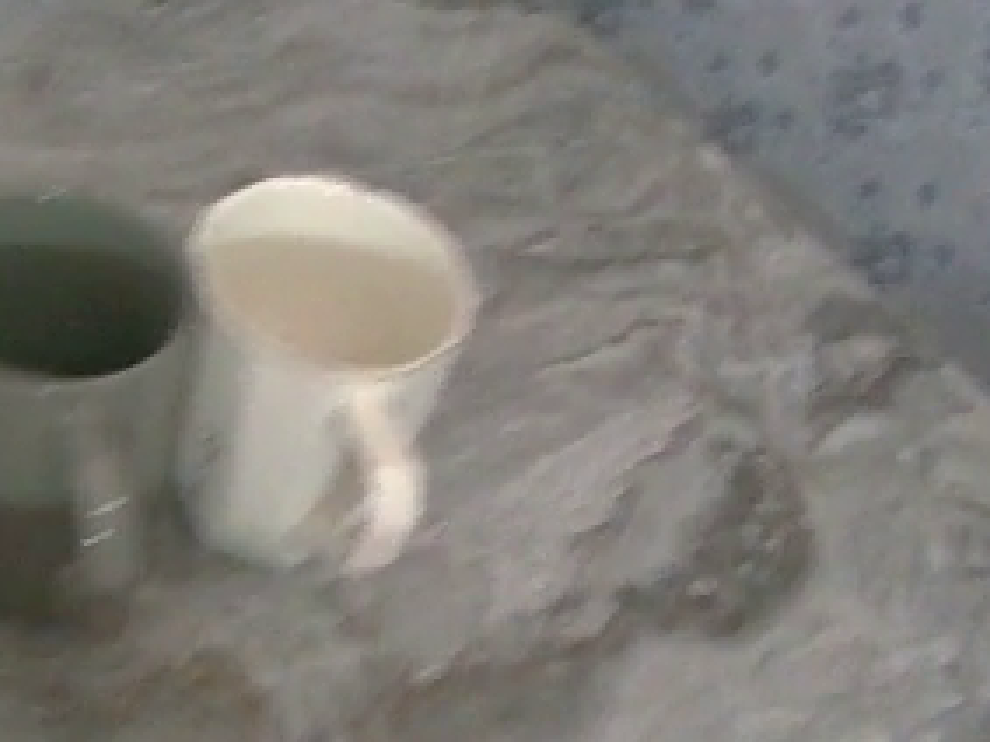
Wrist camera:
Operator: If you scanned the image starting at its left edge, which would you reach last, the cream mug near 330,288 or the grey mug near 50,306?
Robot: the cream mug
Operator: If the grey mug near 50,306 got shoved toward the cream mug near 330,288, would it move to the right from the camera's view?
Robot: yes
